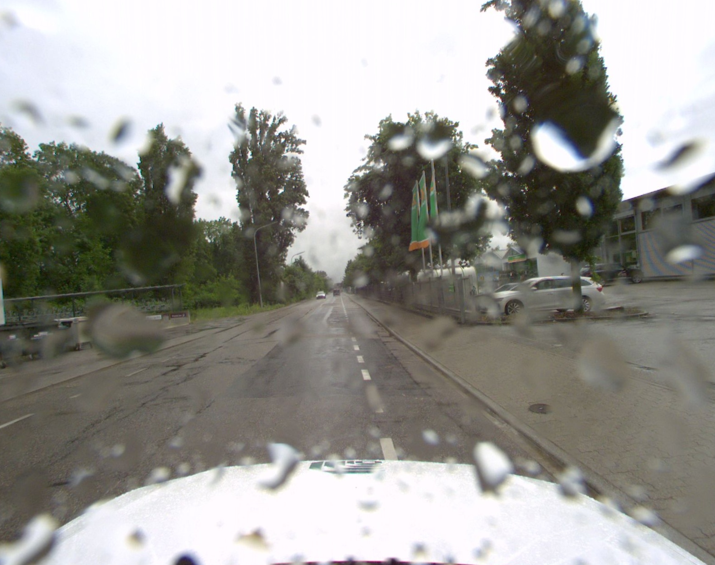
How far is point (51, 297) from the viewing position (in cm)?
4756

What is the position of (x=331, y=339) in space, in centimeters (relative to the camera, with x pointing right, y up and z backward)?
(-87, -185, -1441)

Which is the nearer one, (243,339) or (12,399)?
(12,399)

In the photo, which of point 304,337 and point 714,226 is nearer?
point 304,337

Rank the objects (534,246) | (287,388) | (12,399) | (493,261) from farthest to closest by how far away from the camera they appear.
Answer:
1. (493,261)
2. (534,246)
3. (12,399)
4. (287,388)

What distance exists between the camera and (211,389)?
7048 mm

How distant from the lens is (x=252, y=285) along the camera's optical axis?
202 feet

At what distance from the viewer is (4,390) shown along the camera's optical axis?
887cm

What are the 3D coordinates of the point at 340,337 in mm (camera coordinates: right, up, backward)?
(-592, -1830, -14695)

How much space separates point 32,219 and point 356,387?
43.6 meters

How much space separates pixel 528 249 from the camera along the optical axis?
52.1ft

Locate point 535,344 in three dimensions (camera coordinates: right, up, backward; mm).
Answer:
(3827, -1326, -9692)

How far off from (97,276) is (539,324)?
53205 millimetres

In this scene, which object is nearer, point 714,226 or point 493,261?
point 714,226

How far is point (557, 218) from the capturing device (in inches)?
577

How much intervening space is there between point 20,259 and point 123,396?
4247cm

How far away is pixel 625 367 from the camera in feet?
22.3

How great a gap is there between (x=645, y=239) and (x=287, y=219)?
4230cm

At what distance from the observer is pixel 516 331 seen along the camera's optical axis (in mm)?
12594

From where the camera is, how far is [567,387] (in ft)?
20.0

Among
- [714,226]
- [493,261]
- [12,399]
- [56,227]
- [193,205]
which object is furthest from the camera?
[493,261]

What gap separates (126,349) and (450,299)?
12596 millimetres

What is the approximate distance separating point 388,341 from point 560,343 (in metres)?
5.43
